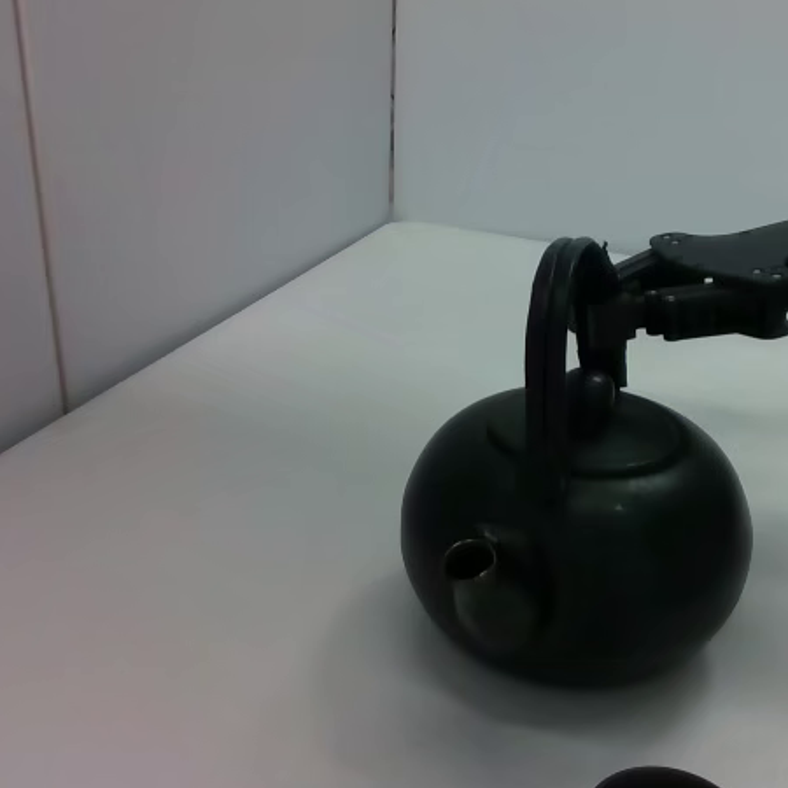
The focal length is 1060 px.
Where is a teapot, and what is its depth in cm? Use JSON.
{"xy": [578, 529], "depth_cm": 35.8}
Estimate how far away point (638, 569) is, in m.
0.358
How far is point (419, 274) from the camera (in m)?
0.806
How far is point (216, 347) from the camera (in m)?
0.663
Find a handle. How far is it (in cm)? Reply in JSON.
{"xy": [575, 275], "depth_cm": 37.8}
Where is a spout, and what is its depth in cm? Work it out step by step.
Location: (498, 608)
Edge pixels: (457, 617), (511, 578)
Apparent size = sqrt((511 - 457)**2 + (617 - 578)**2) = 67 px
True size ~ 2.3 cm
Depth = focal length * true size / apparent size = 1060 * 2.3 / 67 = 36.4 cm
